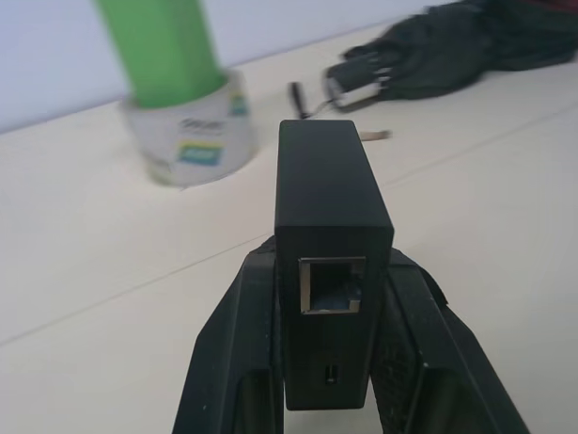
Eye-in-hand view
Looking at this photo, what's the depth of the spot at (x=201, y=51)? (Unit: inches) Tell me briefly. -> The distance between the lens and the spot at (x=201, y=51) is 9.4 in.
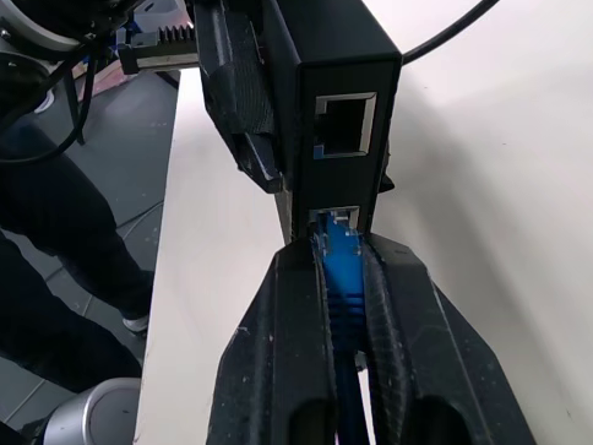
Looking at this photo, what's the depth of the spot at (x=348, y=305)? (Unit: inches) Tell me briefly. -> The distance between the lens and the spot at (x=348, y=305) is 3.2 in.
